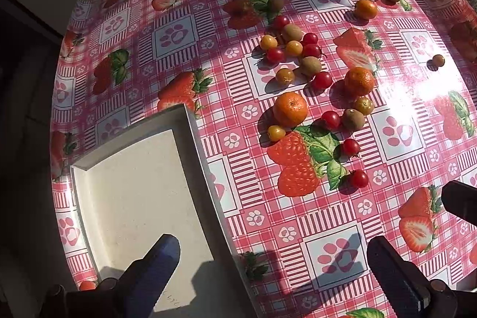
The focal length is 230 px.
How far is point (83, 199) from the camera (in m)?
0.247
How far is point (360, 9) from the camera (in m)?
0.257
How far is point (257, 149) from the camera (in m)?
0.265
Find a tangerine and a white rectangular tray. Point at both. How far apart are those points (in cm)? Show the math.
Tangerine: pixel (290, 108), depth: about 23.6 cm
White rectangular tray: pixel (142, 214), depth: about 26.0 cm
Difference in the image plane: about 22.8 cm
Depth difference = 26.0 - 23.6 = 2.4 cm
Straight-line distance = sqrt(difference in the image plane^2 + depth difference^2) = sqrt(22.8^2 + 2.4^2) = 22.9 cm
